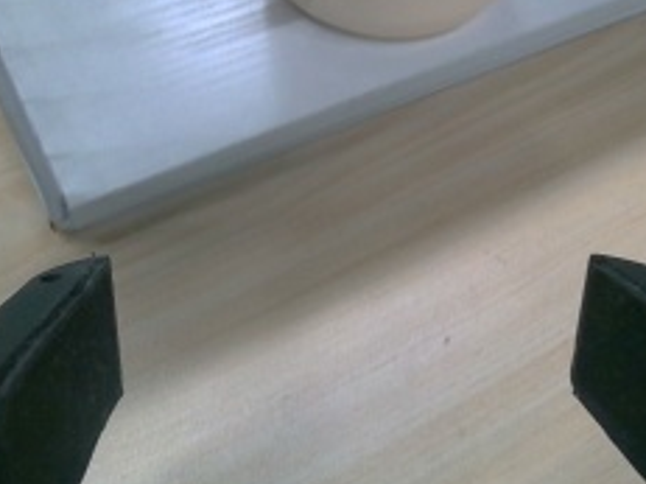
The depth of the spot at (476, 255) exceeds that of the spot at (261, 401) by 0.031 m.
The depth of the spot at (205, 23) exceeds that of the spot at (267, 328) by 0.044 m.
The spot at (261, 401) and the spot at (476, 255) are 0.075 m apart.
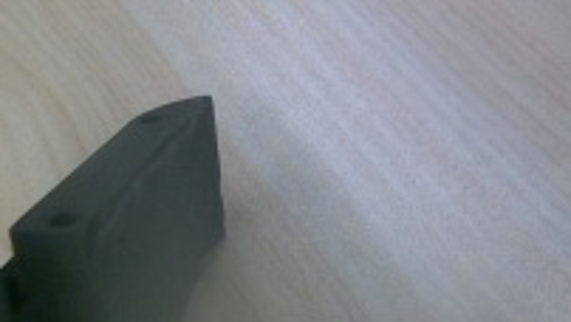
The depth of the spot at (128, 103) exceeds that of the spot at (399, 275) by 0.030 m.
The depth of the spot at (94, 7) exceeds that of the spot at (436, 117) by 0.031 m.
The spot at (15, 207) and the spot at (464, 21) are 0.115 m apart.
